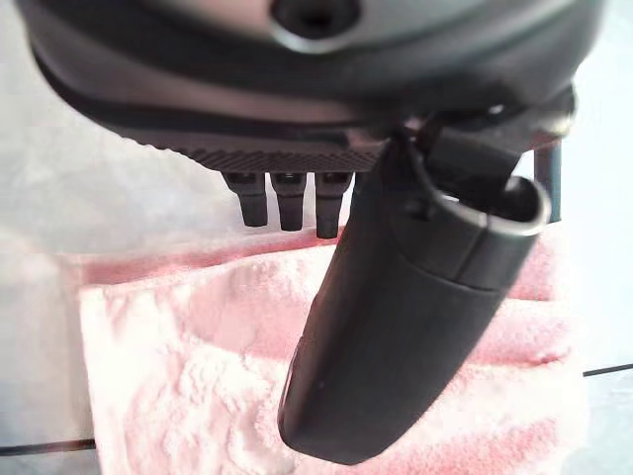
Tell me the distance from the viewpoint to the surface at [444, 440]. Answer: ~204 mm
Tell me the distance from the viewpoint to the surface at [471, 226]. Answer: ~46 mm
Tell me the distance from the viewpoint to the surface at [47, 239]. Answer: ~219 mm
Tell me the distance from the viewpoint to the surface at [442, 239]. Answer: ~48 mm
